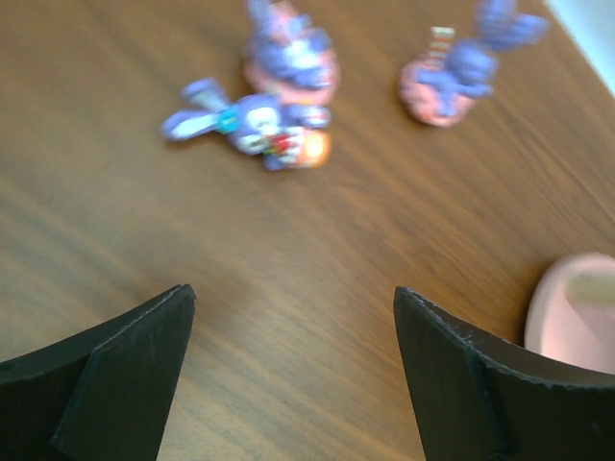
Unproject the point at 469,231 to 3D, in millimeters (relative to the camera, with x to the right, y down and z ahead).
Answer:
(136, -1, 326)

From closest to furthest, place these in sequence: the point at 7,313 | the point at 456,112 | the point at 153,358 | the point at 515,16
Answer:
the point at 153,358
the point at 7,313
the point at 515,16
the point at 456,112

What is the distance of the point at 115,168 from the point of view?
0.708 feet

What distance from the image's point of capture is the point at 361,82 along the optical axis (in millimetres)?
292

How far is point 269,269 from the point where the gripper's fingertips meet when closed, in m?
0.103

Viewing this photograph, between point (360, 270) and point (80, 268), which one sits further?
point (360, 270)

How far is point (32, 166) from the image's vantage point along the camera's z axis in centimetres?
19.9

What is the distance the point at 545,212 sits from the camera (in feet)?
1.221

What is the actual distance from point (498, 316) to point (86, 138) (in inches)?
13.52

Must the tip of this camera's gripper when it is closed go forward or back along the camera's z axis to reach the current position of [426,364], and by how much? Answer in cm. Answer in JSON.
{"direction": "back", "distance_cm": 4.2}

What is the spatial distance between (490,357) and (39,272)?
0.715 feet

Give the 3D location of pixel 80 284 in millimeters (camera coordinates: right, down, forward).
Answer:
(-128, 28, 204)

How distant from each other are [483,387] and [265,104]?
19.5 cm

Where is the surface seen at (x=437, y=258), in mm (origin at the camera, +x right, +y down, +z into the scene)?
(102, 21, 309)

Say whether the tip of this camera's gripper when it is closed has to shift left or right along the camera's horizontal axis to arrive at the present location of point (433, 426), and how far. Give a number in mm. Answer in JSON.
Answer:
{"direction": "right", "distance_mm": 40}

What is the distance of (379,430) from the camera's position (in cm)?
27.3

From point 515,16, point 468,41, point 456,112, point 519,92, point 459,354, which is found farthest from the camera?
point 519,92

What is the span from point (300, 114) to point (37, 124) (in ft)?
0.477

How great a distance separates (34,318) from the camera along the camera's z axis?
19.4cm

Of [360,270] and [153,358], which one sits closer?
[153,358]

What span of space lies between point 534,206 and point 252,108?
11.67 inches

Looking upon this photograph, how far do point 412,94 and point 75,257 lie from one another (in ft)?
0.844

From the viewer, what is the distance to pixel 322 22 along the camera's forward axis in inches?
11.10

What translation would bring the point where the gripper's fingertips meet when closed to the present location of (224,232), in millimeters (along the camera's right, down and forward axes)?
(-49, -25, 91)

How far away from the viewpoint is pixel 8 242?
19.2 cm

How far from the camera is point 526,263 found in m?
0.354

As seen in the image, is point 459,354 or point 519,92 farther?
point 519,92
